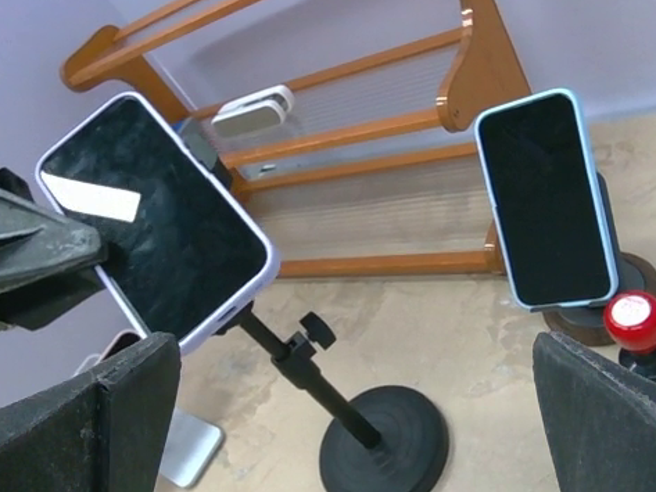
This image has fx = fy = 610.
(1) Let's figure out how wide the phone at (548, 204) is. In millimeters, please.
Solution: ~77 mm
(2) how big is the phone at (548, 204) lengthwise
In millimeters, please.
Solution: ~150 mm
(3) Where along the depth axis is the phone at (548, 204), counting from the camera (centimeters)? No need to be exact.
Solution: ~42 cm
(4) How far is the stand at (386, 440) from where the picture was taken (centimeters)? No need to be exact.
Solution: ~49 cm
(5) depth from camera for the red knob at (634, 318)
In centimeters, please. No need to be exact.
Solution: ~37 cm
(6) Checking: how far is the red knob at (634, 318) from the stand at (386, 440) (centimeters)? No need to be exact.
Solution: ~21 cm
